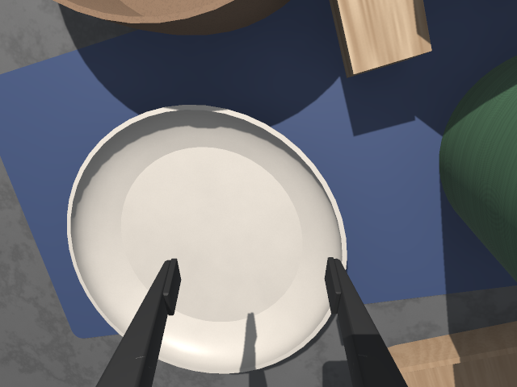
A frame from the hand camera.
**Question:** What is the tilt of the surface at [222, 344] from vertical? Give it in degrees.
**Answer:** Approximately 58°

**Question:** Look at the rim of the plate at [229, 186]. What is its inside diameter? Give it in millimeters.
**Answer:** Approximately 178 millimetres

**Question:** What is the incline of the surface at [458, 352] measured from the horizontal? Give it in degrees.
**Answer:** Approximately 89°

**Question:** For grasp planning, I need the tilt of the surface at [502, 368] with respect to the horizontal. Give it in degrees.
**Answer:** Approximately 0°

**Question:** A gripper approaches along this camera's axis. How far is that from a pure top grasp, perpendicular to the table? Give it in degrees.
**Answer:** Approximately 18°

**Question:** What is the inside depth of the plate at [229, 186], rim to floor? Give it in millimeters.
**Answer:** Approximately 21 millimetres

